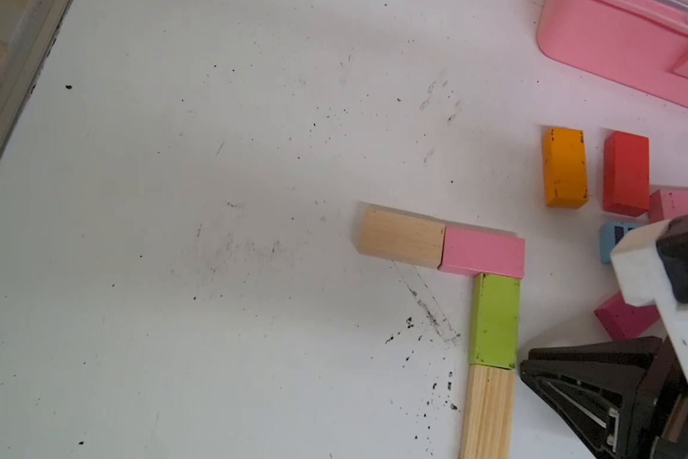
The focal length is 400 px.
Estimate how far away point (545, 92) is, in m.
0.333
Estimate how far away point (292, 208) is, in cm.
29.1
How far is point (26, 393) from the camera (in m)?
0.250
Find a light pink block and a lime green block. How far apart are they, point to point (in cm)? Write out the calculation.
Light pink block: at (478, 252), depth ≈ 28.1 cm
Lime green block: at (497, 290), depth ≈ 27.7 cm
Offset across the image ≈ 2.8 cm
Depth offset = 28.1 − 27.7 = 0.4 cm
Straight-line distance = √(offset across the image² + depth offset²) = √(2.8² + 0.4²) = 2.8 cm
